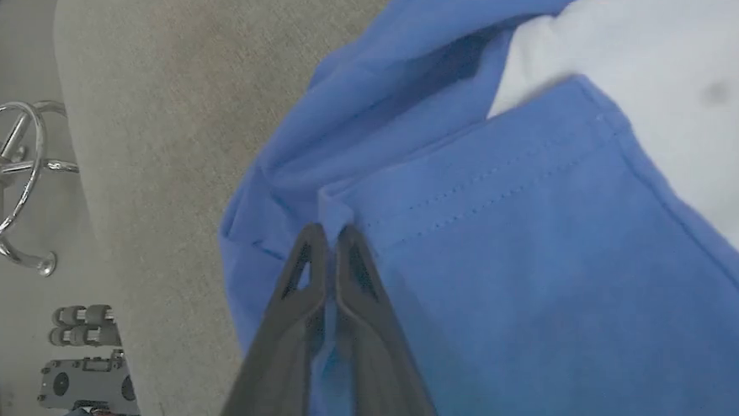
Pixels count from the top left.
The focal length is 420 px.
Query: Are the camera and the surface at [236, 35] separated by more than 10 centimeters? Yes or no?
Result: Yes.
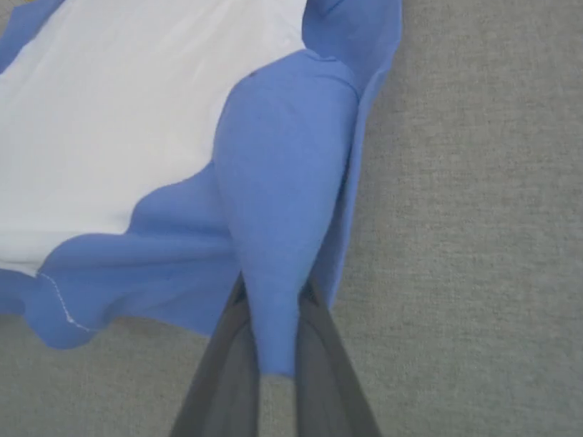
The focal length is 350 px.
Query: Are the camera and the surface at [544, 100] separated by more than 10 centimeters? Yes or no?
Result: Yes.
